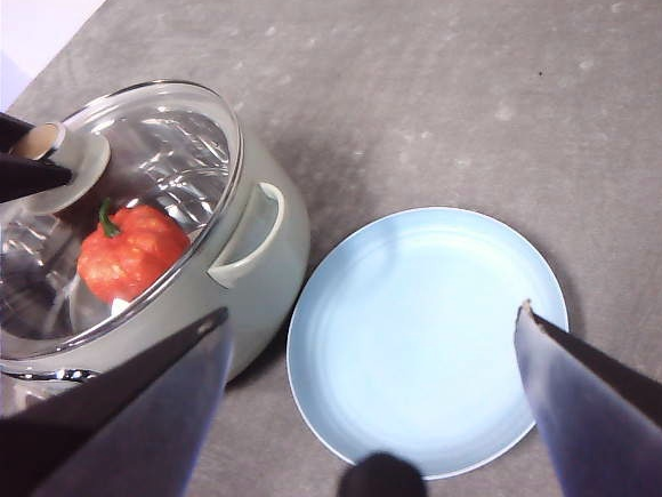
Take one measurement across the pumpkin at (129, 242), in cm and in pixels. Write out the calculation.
Real size ≈ 7.4 cm
Opposite edges: (91, 290), (157, 210)
Size in the image = sqrt((157 - 91)^2 + (290 - 210)^2) = 104 px
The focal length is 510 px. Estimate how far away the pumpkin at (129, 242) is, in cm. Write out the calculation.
Distance = focal length * real size / size in the image = 510 * 7.4 / 104 = 36.3 cm
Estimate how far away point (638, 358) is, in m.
0.33
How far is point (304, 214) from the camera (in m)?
0.43
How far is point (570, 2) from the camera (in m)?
0.53
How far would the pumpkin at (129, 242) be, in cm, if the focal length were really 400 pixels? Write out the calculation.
Distance = focal length * real size / size in the image = 400 * 7.4 / 104 = 28.5 cm
